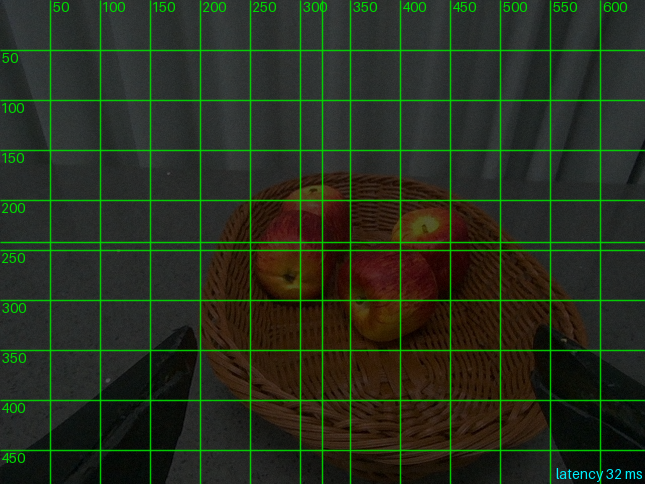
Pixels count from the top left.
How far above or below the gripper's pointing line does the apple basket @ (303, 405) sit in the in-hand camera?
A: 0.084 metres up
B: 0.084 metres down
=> B
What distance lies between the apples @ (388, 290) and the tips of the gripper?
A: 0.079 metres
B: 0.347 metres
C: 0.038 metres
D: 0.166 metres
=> D
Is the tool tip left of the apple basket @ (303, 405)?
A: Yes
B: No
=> B
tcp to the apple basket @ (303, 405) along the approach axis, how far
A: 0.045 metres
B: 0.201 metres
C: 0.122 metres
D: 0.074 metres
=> A
